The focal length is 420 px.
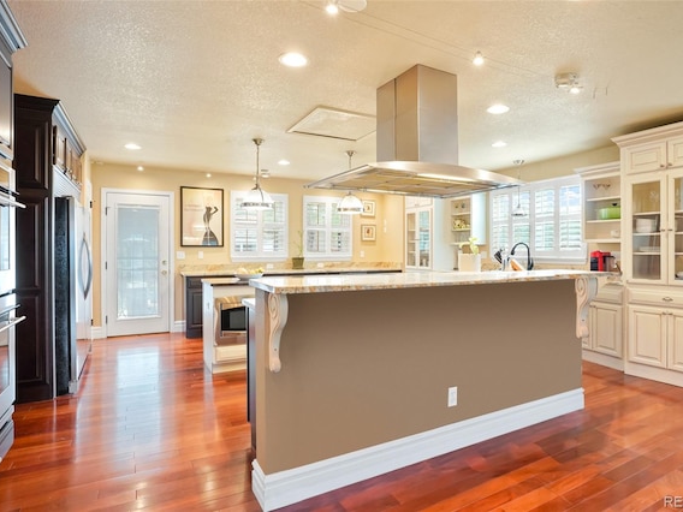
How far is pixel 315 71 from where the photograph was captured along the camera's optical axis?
2880 mm

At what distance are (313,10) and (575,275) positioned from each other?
2.39 m

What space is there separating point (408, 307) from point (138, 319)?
204 inches

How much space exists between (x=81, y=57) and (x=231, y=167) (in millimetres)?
3634

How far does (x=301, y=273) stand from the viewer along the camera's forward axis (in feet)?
21.5

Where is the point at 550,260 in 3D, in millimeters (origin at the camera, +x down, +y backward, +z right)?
(54, -5396, 2727)

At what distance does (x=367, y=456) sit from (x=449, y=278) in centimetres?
113

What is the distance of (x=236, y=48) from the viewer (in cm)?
257

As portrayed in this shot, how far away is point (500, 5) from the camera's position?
2069 millimetres

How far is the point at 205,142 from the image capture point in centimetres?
486

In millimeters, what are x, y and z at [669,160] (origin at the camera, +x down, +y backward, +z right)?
(-891, -3808, 3053)

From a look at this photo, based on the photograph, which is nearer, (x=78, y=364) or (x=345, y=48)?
(x=345, y=48)

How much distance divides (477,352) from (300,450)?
1.34 meters

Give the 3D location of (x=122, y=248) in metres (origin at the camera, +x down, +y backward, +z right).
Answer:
(-0.12, -6.31, -3.21)

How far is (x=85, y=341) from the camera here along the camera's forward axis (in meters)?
4.44

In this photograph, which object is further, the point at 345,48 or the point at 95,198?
the point at 95,198

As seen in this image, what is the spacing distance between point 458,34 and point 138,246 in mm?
5587

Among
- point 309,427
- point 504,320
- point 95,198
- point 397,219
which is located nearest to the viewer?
point 309,427

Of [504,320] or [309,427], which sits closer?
[309,427]

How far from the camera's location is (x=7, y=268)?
99.3 inches

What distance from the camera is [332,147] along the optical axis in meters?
4.97

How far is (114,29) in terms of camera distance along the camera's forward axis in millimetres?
2377

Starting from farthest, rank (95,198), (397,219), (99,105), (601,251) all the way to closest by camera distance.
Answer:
(397,219)
(95,198)
(601,251)
(99,105)
